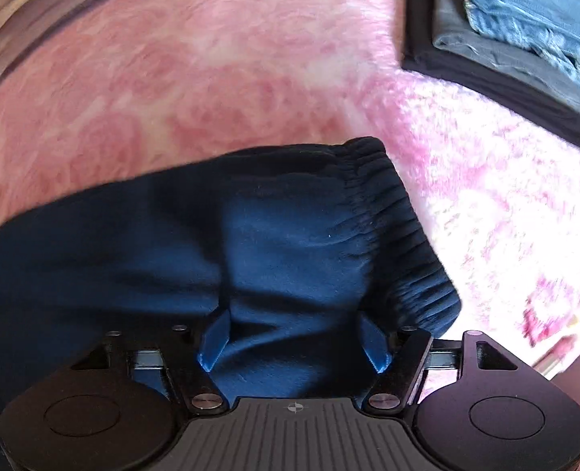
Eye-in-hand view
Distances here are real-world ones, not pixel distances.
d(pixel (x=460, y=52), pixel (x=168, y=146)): 10.9 inches
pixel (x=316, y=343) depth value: 5.6 inches
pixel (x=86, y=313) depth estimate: 6.0 inches
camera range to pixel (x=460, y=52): 7.9 inches
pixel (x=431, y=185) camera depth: 8.0 inches
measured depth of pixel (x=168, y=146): 9.0 inches
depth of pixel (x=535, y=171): 7.9 inches
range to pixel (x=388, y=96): 9.0 inches
